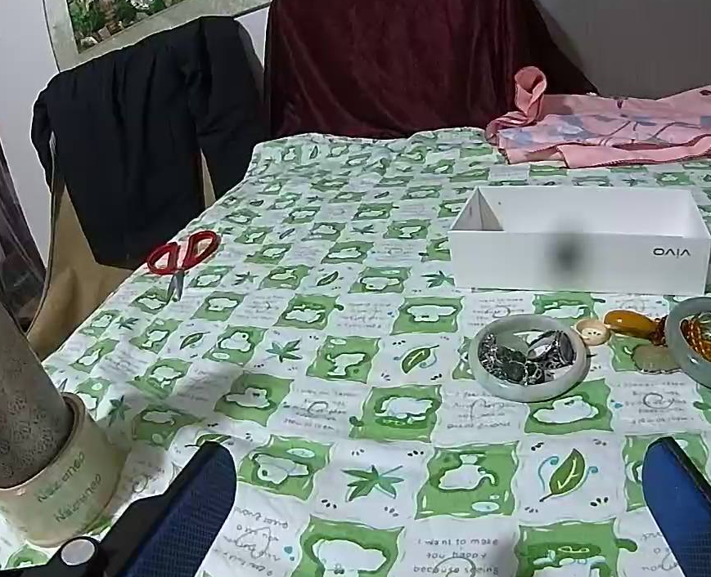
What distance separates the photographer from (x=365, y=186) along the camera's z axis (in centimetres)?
62.6

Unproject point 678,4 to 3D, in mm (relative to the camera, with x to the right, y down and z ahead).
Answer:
(590, -563, 705)

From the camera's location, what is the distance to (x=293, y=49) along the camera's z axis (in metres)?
0.80

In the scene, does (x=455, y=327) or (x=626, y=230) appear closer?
(x=455, y=327)

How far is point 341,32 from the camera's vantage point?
76.2cm

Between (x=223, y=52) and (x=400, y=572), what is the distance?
101.9cm

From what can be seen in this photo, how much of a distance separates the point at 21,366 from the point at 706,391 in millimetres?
370

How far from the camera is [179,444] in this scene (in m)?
0.26

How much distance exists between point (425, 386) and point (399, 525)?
0.10 metres

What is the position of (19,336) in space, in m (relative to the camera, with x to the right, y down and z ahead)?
(-0.189, 0.024, 0.233)

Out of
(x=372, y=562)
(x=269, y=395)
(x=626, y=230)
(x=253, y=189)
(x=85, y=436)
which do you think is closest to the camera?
(x=372, y=562)

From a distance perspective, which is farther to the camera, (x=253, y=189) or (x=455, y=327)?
(x=253, y=189)

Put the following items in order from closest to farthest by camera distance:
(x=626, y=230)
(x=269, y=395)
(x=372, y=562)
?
1. (x=372, y=562)
2. (x=269, y=395)
3. (x=626, y=230)

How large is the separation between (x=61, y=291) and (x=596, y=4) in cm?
123.3

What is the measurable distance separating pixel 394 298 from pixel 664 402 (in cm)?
20.7

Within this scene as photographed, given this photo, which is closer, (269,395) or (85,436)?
(85,436)

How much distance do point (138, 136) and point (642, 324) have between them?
3.318 ft

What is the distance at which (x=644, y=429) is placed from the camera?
0.691 ft

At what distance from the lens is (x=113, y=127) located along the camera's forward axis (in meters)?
0.96

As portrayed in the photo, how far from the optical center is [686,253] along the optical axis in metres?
0.28

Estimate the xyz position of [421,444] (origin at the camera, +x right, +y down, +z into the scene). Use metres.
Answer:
(0.032, 0.079, 0.245)

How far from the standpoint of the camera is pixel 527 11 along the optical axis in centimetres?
76.0

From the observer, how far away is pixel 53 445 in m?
0.23
